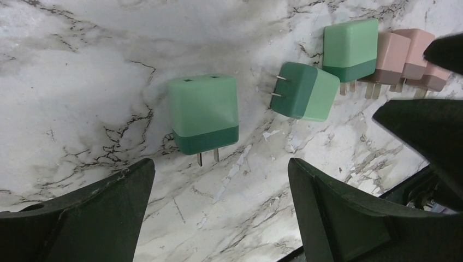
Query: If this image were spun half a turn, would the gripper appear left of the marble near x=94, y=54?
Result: Yes.
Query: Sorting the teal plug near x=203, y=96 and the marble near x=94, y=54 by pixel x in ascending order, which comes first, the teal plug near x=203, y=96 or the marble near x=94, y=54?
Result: The marble.
